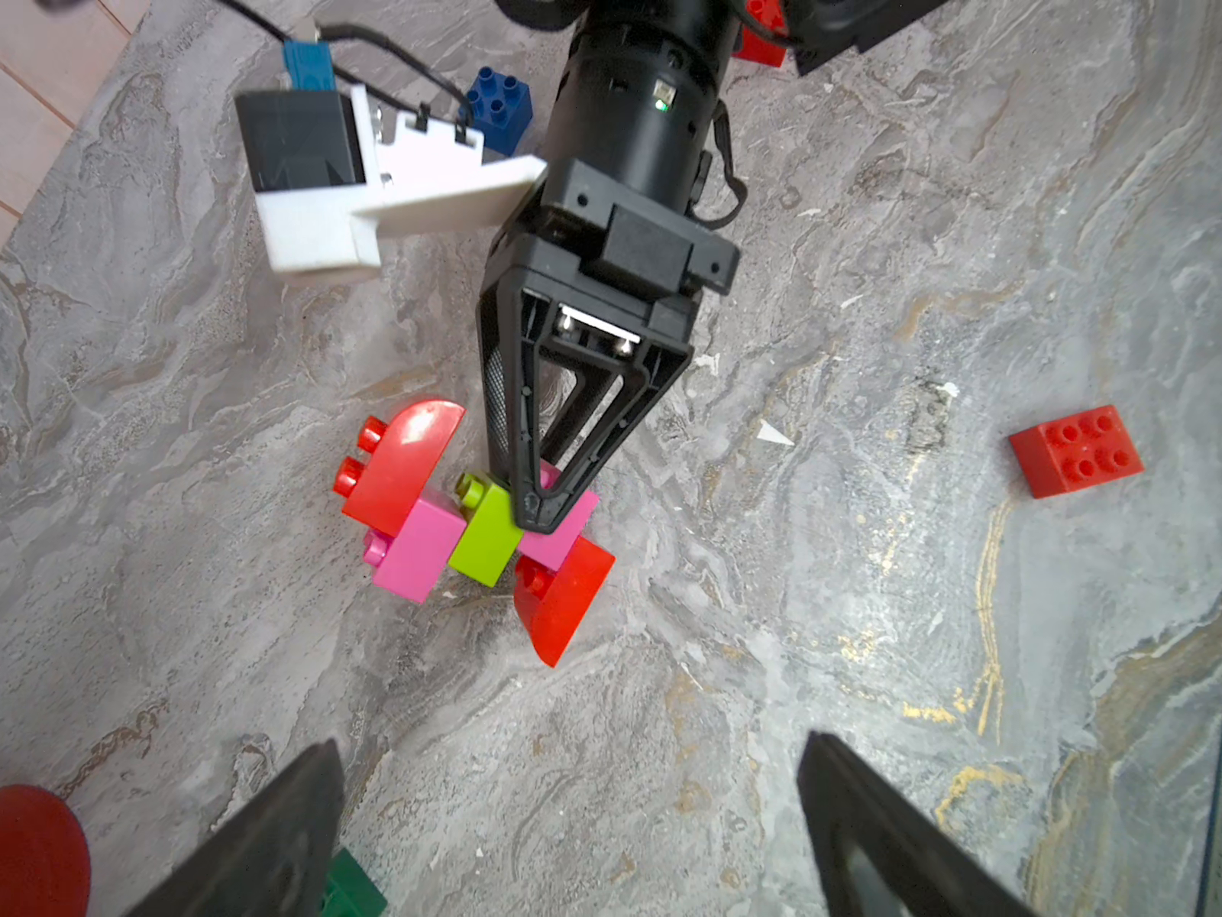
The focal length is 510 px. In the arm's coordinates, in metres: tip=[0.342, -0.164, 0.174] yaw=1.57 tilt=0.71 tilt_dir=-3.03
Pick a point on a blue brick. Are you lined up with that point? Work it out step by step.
Blue brick: at (498, 100)
Going straight down, the gripper lands at: (603, 662)
Error right in the picture ~ -0.054 m
Error up in the picture ~ 0.288 m
Picture right, in the arm's axes = (cos(yaw), sin(yaw)) = (cos(1.57), sin(1.57)) = (0.001, 1.000)
Picture up, in the arm's axes = (-sin(yaw), cos(yaw)) = (-1.000, 0.001)
Move = error right * picture right + error up * picture up = -0.054 * (0.001, 1.000) + 0.288 * (-1.000, 0.001) = (-0.288, -0.054) m
New position = tip + move = (0.342, -0.164) + (-0.288, -0.054) = (0.054, -0.218) m
Length of the move = sqrt((-0.288)**2 + (-0.054)**2) = 0.293 m
Lined up (within 0.02 m)? 0.293 >= 0.02, so no
